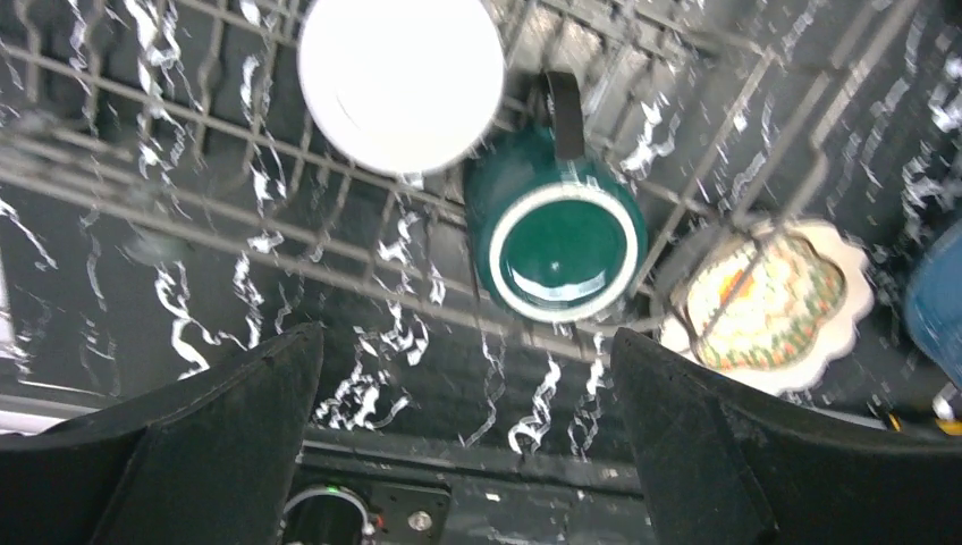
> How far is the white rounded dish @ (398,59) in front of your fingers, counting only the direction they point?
13.3 cm in the pointing direction.
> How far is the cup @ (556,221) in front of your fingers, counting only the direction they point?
7.9 cm in the pointing direction.
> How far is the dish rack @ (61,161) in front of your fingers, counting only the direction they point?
15.5 cm in the pointing direction.
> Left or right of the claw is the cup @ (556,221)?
Right.
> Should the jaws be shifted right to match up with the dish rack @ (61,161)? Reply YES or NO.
NO.
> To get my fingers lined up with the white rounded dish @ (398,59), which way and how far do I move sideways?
Something like 3.1 cm left.
